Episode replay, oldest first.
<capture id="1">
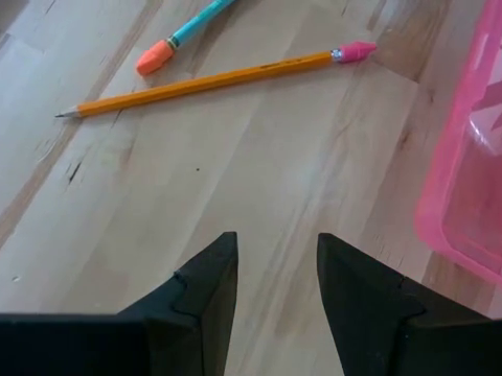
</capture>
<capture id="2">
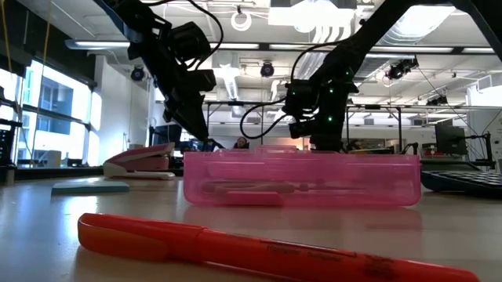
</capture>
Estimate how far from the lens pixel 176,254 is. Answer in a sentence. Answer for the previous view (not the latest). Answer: Along the camera's viewing axis, pixel 176,254 is 184 millimeters out.
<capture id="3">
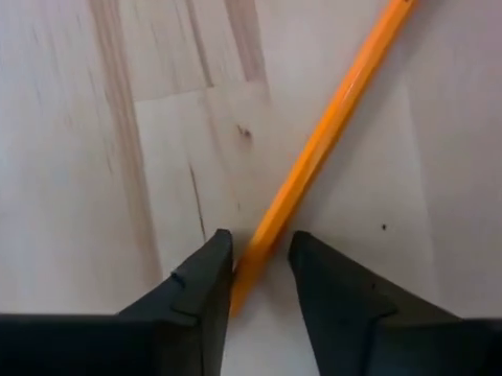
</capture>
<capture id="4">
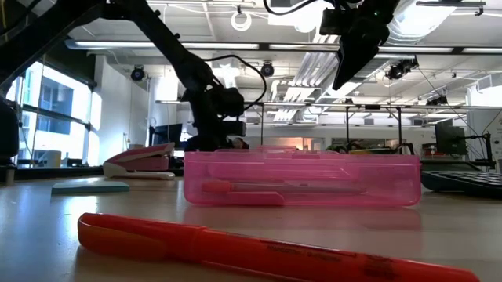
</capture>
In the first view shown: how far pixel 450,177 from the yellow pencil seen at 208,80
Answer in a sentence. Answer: Between pixel 450,177 and the yellow pencil seen at 208,80, the distance is 161 millimeters.
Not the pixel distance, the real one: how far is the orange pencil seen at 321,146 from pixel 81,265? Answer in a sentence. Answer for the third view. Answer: The segment joining the orange pencil seen at 321,146 and pixel 81,265 has a length of 69 millimeters.
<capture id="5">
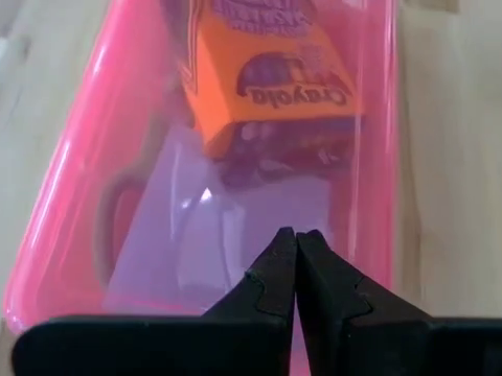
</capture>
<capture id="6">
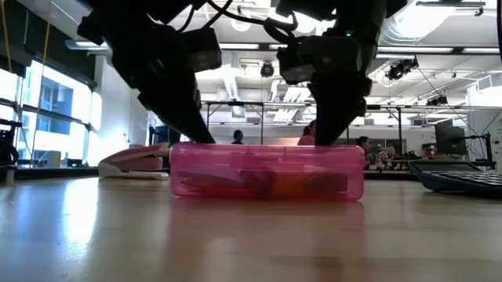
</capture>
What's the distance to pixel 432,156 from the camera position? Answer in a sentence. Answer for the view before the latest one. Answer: Relative to the camera, pixel 432,156 sits at a depth of 161 millimeters.
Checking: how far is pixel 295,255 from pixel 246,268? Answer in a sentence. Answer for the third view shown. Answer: The Euclidean distance from pixel 295,255 to pixel 246,268 measures 14 millimeters.
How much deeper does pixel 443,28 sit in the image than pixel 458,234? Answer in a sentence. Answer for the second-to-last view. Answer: The offset in depth of pixel 443,28 relative to pixel 458,234 is 32 millimeters.
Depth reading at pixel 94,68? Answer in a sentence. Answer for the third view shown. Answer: The camera's distance to pixel 94,68 comes out to 85 millimeters.
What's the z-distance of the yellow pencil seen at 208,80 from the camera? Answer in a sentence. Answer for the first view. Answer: The scene depth at the yellow pencil seen at 208,80 is 202 millimeters.
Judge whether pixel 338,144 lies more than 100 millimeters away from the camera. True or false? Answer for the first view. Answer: True.
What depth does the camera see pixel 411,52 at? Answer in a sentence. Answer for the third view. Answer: Looking through the camera, pixel 411,52 is about 89 millimeters away.
